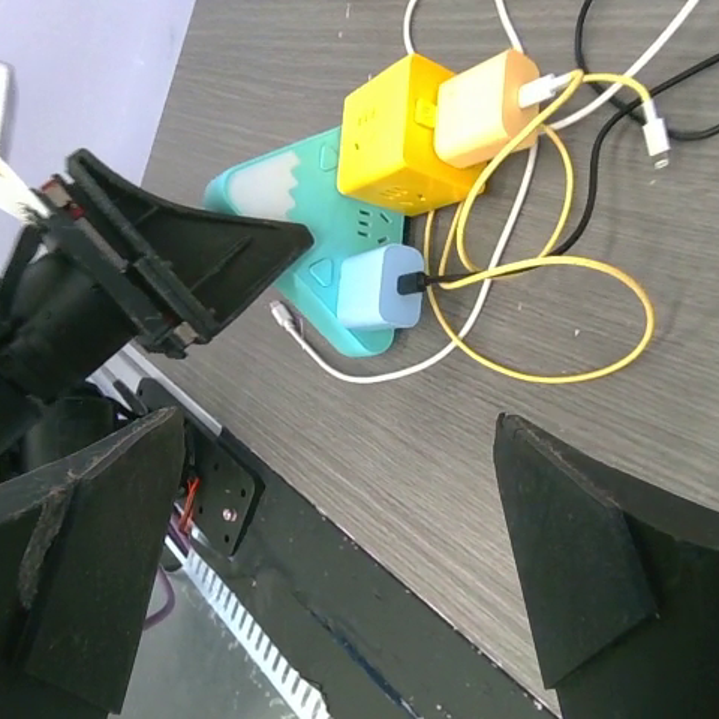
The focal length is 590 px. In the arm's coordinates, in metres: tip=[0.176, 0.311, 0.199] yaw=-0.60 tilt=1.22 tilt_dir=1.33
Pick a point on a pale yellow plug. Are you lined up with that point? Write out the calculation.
Pale yellow plug: pixel (481, 113)
Going straight down, the gripper lands at: (602, 454)
Error right in the picture ~ -0.015 m
Error up in the picture ~ 0.152 m
Picture right, in the arm's axes = (cos(yaw), sin(yaw)) = (cos(-0.60), sin(-0.60)) = (0.825, -0.565)
Picture up, in the arm's axes = (-sin(yaw), cos(yaw)) = (0.565, 0.825)
Move = error right * picture right + error up * picture up = -0.015 * (0.825, -0.565) + 0.152 * (0.565, 0.825) = (0.074, 0.134) m
Goal = tip + move = (0.176, 0.311) + (0.074, 0.134) = (0.250, 0.445) m
Distance to move = sqrt(0.074**2 + 0.134**2) = 0.153 m
Lined up (within 0.02 m)? 0.153 >= 0.02, so no
